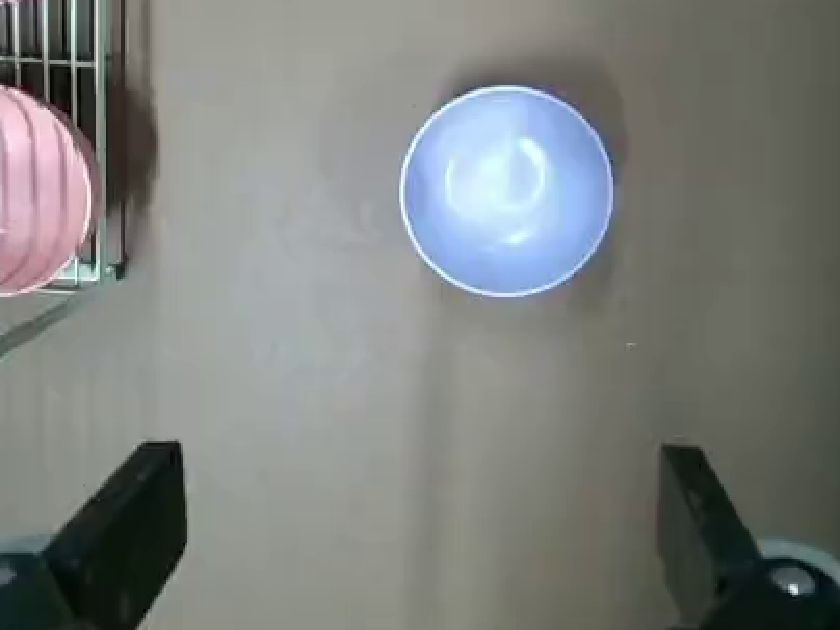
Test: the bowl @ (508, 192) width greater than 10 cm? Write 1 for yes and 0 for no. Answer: 1
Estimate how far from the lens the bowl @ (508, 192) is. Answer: That's 554 mm.
